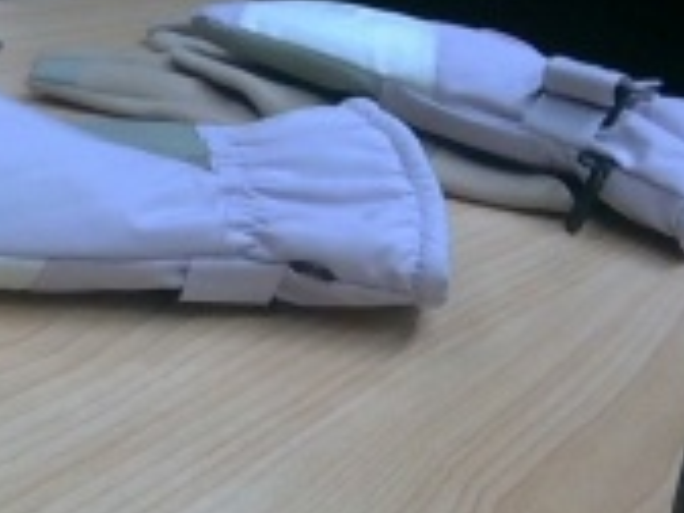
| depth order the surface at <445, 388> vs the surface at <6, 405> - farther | The surface at <445, 388>. |
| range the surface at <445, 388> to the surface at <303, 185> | 70 mm. |
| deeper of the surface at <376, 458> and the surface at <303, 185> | The surface at <303, 185>. |
